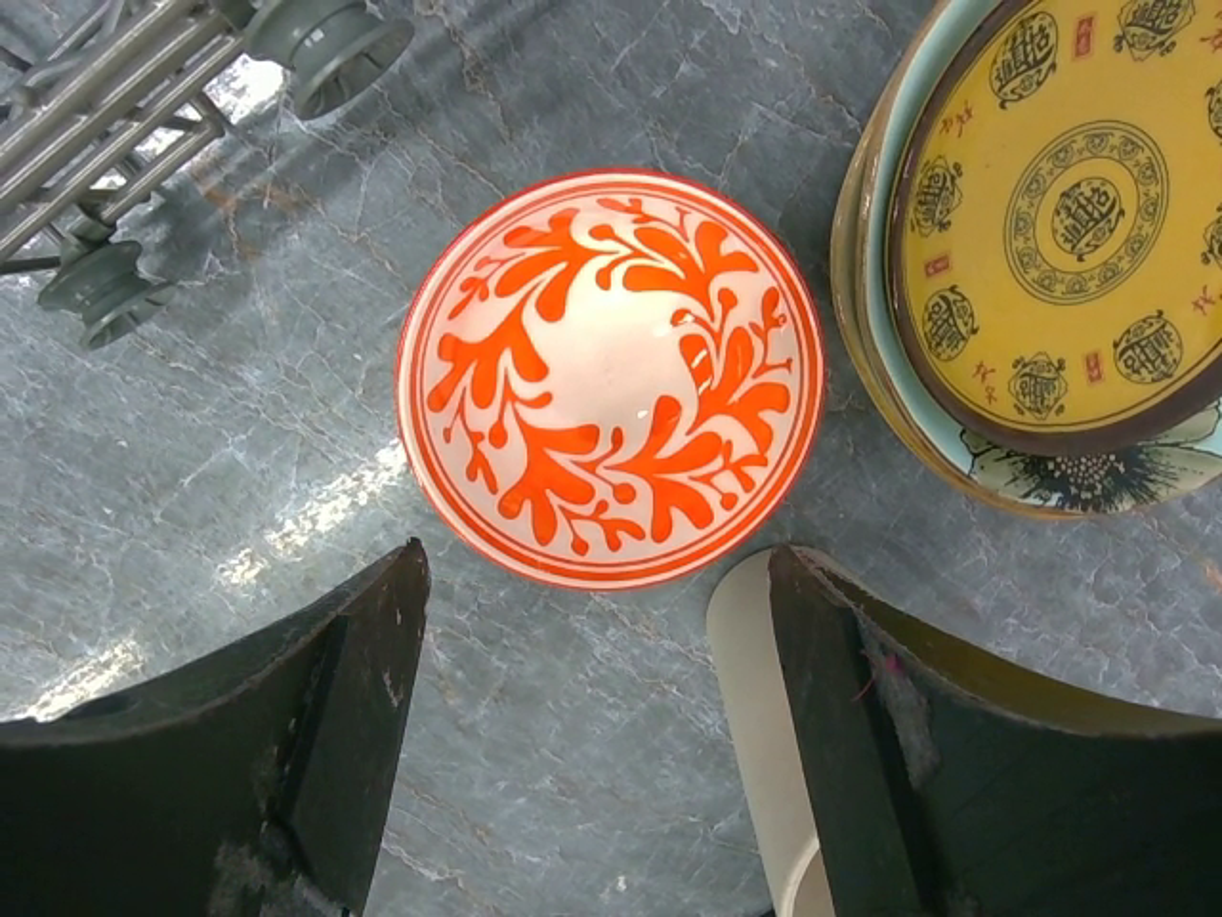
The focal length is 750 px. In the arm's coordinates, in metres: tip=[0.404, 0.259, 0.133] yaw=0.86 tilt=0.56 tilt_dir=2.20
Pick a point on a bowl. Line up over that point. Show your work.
Bowl: pixel (613, 371)
Spot straight below the gripper: (556, 429)
Gap right in the image ≈ 0.019 m
Gap up in the image ≈ 0.018 m
Image right, in the arm's axes = (cos(yaw), sin(yaw)) = (cos(0.86), sin(0.86)) = (0.652, 0.758)
Image up, in the arm's axes = (-sin(yaw), cos(yaw)) = (-0.758, 0.652)
Move = gap right × image right + gap up × image up = 0.019 × (0.652, 0.758) + 0.018 × (-0.758, 0.652) = (-0.001, 0.026) m
Target = tip + move = (0.404, 0.259) + (-0.001, 0.026) = (0.403, 0.285) m
Length of the move = √((-0.001)² + 0.026²) = 0.026 m
Lined up before the move (within 0.02 m)? 0.026 ≥ 0.02, so no
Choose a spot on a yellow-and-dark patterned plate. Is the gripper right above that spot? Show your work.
Yellow-and-dark patterned plate: pixel (1054, 239)
Spot straight below the gripper: (556, 429)
Gap right in the image ≈ 0.158 m
Gap up in the image ≈ 0.059 m
Image right, in the arm's axes = (cos(yaw), sin(yaw)) = (cos(0.86), sin(0.86)) = (0.652, 0.758)
Image up, in the arm's axes = (-sin(yaw), cos(yaw)) = (-0.758, 0.652)
Move = gap right × image right + gap up × image up = 0.158 × (0.652, 0.758) + 0.059 × (-0.758, 0.652) = (0.058, 0.158) m
Target = tip + move = (0.404, 0.259) + (0.058, 0.158) = (0.462, 0.417) m
Length of the move = √(0.058² + 0.158²) = 0.168 m
Lined up (within 0.02 m)? 0.168 ≥ 0.02, so no
